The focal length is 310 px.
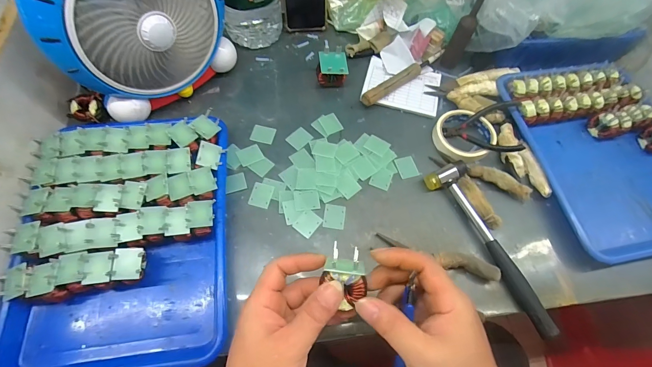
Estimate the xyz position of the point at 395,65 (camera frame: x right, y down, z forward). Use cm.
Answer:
(12.4, -21.2, 56.4)

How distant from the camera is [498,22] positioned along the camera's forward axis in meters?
0.479

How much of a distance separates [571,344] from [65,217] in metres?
1.313

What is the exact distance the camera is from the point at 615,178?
0.503m

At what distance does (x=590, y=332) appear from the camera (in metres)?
0.915

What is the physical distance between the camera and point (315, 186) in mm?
457

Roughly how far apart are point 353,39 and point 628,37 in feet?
1.559

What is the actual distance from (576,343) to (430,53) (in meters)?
1.007

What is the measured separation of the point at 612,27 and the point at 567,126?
0.523ft

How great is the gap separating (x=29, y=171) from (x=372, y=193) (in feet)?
1.523

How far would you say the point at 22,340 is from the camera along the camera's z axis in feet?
1.177

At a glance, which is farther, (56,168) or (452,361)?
(56,168)

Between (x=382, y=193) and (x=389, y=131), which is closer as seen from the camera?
(x=382, y=193)

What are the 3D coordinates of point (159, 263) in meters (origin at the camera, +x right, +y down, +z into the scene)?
(-0.216, 0.104, 0.409)

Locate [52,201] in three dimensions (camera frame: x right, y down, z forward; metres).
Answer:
(-0.343, 0.022, 0.393)

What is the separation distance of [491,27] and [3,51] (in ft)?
2.213

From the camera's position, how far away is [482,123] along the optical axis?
514 mm

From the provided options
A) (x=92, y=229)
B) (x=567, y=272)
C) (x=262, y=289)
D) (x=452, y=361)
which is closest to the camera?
(x=452, y=361)

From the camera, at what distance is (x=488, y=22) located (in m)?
0.489

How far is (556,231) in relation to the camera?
460 millimetres

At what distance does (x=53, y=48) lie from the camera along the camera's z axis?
36.2 centimetres

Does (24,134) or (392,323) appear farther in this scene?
(24,134)

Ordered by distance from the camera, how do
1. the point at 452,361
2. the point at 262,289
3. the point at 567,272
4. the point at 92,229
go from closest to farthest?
the point at 452,361 < the point at 262,289 < the point at 92,229 < the point at 567,272
